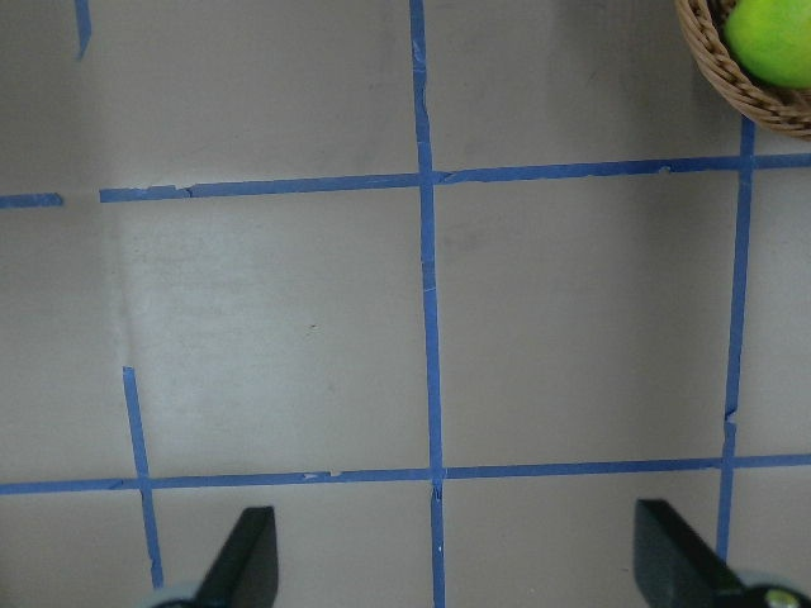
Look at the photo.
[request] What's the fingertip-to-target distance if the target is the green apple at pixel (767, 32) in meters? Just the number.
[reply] 0.355
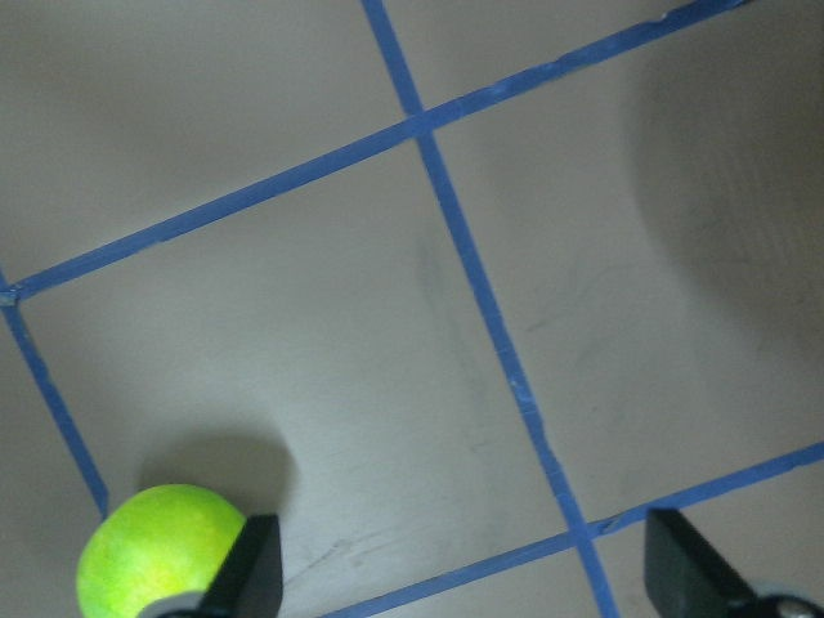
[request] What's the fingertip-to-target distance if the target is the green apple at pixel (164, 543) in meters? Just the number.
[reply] 0.201
